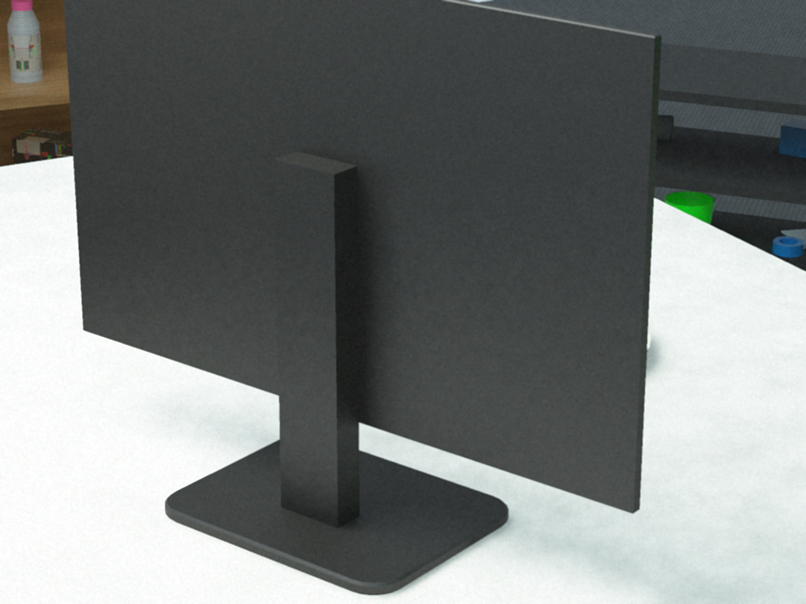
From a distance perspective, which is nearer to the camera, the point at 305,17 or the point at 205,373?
the point at 305,17

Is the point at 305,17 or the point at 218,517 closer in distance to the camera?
the point at 305,17

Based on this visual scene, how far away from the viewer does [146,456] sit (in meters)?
1.68

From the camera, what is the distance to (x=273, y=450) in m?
1.67

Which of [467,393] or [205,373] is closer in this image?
[467,393]

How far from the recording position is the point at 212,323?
5.267ft

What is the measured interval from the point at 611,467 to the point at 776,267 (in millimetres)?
735

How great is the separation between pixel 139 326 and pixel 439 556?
320 millimetres

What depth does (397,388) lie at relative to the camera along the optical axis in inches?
59.23

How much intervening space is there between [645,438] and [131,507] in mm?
419

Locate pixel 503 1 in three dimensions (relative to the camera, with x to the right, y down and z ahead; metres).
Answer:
(0.341, -1.022, 7.212)

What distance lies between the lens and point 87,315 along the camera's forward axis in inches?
66.72

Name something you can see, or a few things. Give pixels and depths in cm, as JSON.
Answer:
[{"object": "monitor", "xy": [375, 252], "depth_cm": 148.0}]

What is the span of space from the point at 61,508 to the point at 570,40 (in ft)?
1.81

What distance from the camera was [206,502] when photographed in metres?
1.58

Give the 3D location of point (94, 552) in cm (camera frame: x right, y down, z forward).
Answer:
(-22.3, 18.1, 153.1)

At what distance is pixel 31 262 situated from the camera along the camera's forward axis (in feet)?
6.89

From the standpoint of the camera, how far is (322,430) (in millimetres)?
1526
